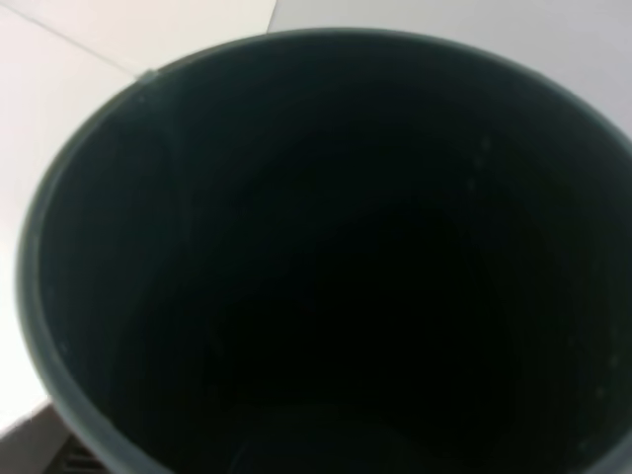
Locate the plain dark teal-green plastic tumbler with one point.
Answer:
[326,256]

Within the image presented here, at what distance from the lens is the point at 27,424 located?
8.5 cm
